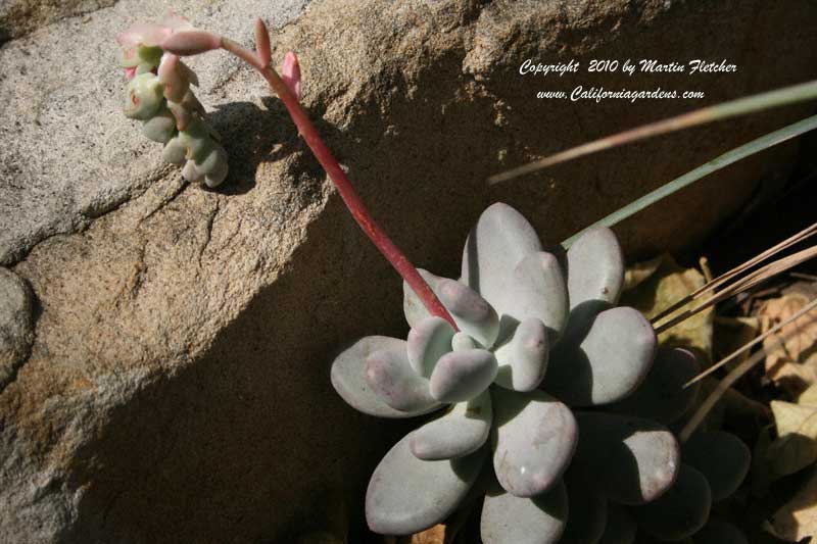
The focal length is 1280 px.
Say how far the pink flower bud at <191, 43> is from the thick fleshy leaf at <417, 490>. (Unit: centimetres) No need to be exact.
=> 17 centimetres.
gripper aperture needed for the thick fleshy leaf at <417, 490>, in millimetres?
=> 31 millimetres.
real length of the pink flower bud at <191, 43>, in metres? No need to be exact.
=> 0.02 metres.
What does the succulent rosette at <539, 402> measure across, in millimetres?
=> 135 millimetres.
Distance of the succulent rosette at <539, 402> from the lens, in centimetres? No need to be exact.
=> 43 centimetres.
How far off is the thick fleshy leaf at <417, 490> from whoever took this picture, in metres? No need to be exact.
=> 0.44 metres.
